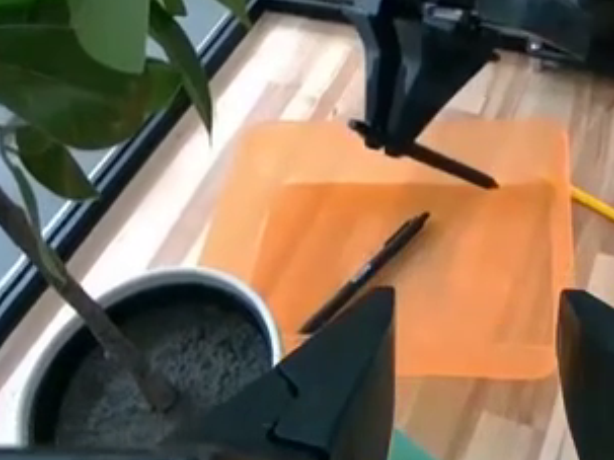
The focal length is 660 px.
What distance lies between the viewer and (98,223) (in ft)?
1.98

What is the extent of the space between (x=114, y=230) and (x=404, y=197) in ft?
0.81

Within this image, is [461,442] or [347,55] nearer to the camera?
[461,442]

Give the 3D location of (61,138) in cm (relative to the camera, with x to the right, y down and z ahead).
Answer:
(-5.1, -1.9, 14.9)

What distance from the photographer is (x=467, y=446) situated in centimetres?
41.0

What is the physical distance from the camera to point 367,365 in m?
0.08

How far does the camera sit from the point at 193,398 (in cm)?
35.3

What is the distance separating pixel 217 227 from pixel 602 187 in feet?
1.03

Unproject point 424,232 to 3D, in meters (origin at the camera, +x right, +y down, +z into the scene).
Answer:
(0.093, 0.001, 0.509)

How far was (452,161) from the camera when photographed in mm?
495

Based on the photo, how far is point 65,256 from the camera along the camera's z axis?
0.58 meters

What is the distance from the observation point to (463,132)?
1.699ft

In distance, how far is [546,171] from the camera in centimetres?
50.1

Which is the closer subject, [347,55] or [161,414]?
[161,414]

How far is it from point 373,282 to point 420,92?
212 millimetres

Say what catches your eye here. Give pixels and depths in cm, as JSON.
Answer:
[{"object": "black pen", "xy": [448, 165], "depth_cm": 49.1}]

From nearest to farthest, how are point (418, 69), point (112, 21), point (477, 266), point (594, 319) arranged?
point (594, 319)
point (112, 21)
point (418, 69)
point (477, 266)

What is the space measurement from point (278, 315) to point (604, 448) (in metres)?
0.42
